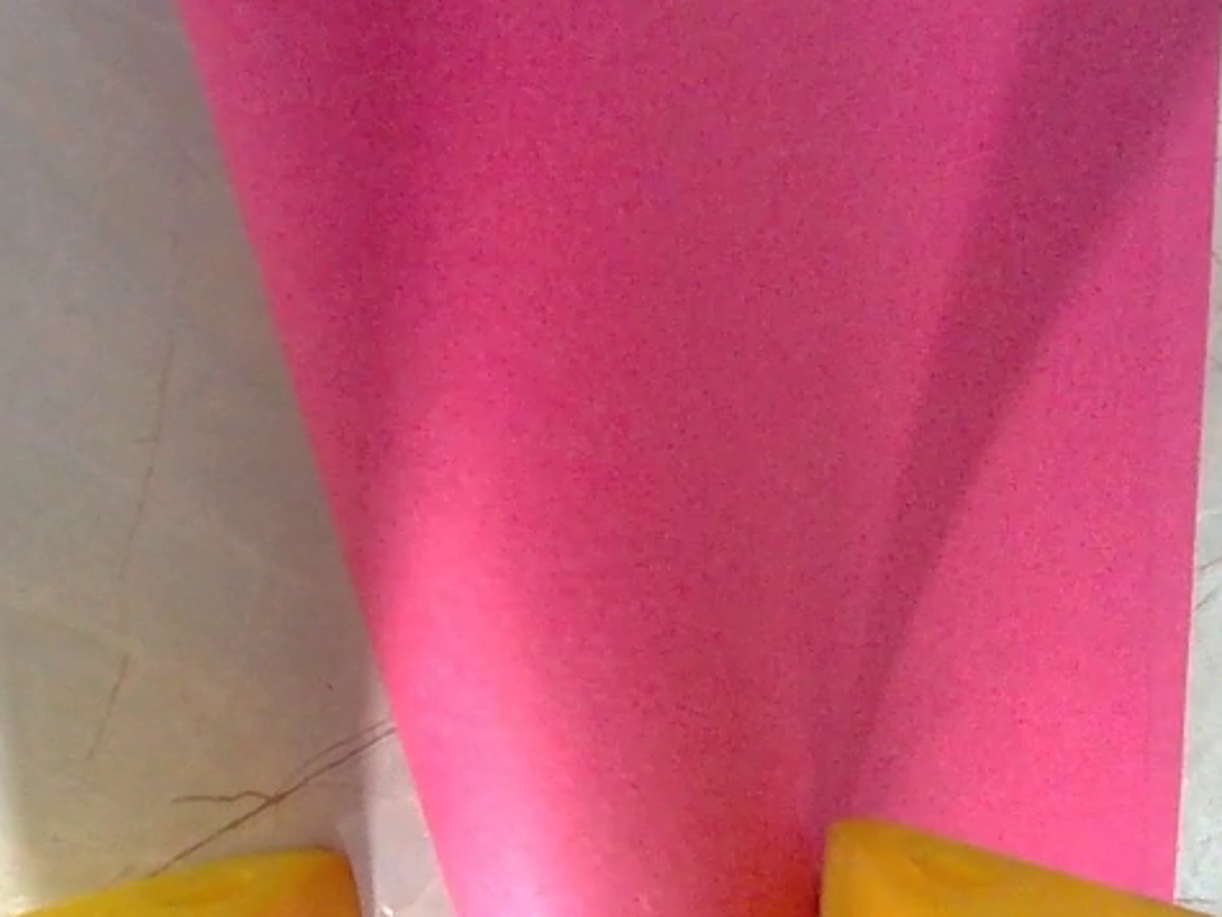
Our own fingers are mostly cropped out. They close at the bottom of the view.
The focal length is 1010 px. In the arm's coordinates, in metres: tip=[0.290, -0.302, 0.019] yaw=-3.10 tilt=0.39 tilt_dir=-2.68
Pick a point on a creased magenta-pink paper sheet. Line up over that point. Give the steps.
Creased magenta-pink paper sheet: at (727, 232)
Going straight down, the gripper lands at: (571, 875)
Gap right in the image ≈ 0.013 m
Gap up in the image ≈ 0.056 m
Image right, in the arm's axes = (cos(yaw), sin(yaw)) = (cos(-3.10), sin(-3.10)) = (-0.999, -0.042)
Image up, in the arm's axes = (-sin(yaw), cos(yaw)) = (0.042, -0.999)
Move = gap right × image right + gap up × image up = 0.013 × (-0.999, -0.042) + 0.056 × (0.042, -0.999) = (-0.011, -0.056) m
Goal = tip + move = (0.290, -0.302) + (-0.011, -0.056) = (0.279, -0.358) m
Distance to move = √((-0.011)² + (-0.056)²) = 0.057 m
Already lined up (within 0.02 m)? 0.057 ≥ 0.02, so no
